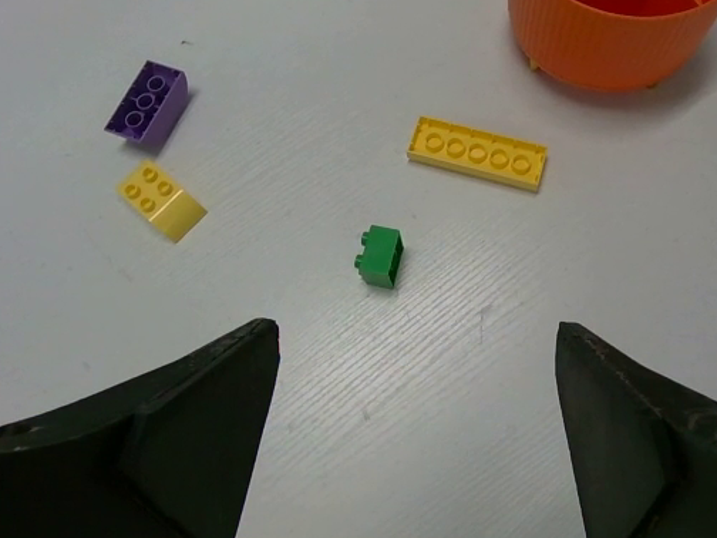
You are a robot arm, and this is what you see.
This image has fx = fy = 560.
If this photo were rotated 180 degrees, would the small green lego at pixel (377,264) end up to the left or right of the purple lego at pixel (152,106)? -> Left
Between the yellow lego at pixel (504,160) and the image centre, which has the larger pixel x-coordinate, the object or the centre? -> The object
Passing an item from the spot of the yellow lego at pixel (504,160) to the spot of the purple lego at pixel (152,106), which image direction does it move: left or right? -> Left
